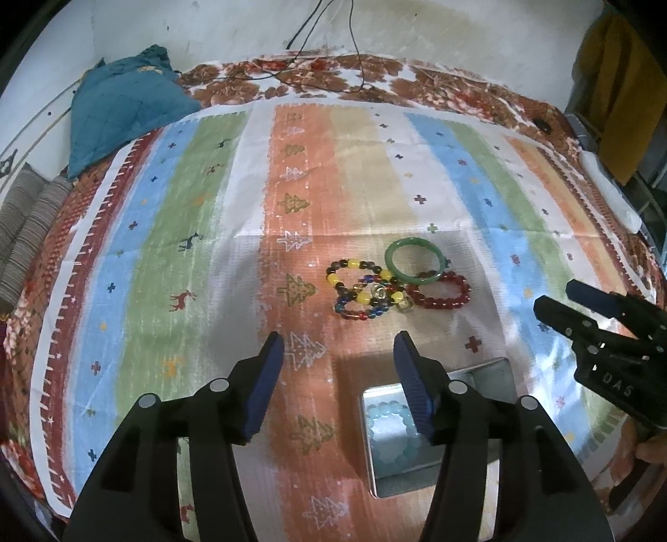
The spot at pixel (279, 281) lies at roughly 11.0 inches from the camera.
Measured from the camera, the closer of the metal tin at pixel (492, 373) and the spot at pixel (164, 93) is the metal tin at pixel (492, 373).
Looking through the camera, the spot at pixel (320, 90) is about 22.0 inches away.
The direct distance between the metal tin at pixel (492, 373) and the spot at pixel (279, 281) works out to 9.6 inches.
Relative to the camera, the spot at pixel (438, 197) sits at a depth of 14.9 inches.
